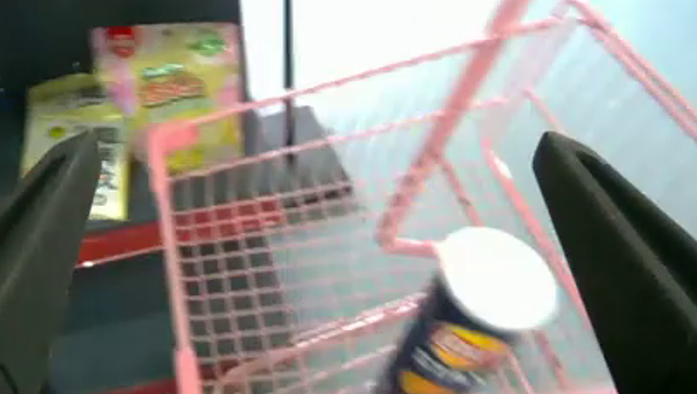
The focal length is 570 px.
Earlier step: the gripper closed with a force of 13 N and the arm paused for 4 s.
What distance separates the point at (687, 47) from the camera, in metres? Round it. -> Around 1.76 meters.
does the camera sit more than 3.1 meters from the point at (677, 47)
Yes or no? -> No.
what is distance between the point at (677, 47) and the point at (687, 47)
I need it in metres. Round it. -> Around 0.03 meters.
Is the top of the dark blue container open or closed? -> Closed
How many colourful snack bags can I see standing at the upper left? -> Two
How far is the can located at (471, 318) from the point at (368, 330), in metres? Round it. -> Around 0.76 meters.
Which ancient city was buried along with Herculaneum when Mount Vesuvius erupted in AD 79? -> Pompeii was buried by the eruption of Mount Vesuvius in AD 79.
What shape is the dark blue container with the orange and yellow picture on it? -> Cylindrical
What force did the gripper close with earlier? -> 13 N
